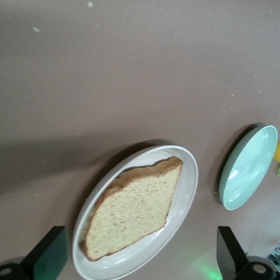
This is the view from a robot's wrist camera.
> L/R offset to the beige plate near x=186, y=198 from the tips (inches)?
Right by 2.1 in.
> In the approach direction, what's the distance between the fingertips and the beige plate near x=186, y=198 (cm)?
23.1 cm.
